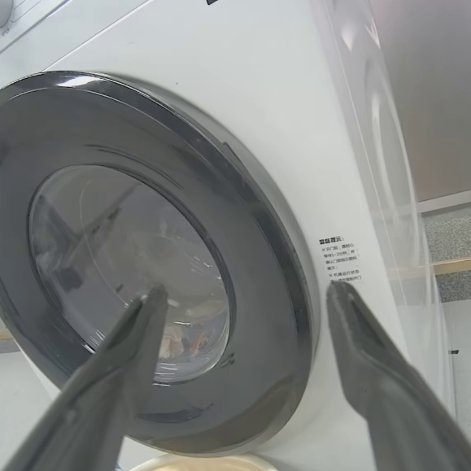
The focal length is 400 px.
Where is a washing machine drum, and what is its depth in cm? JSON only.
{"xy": [114, 202], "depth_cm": 45.0}
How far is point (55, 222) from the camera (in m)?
0.514
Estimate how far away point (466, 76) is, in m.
1.054
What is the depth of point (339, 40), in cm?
33.9
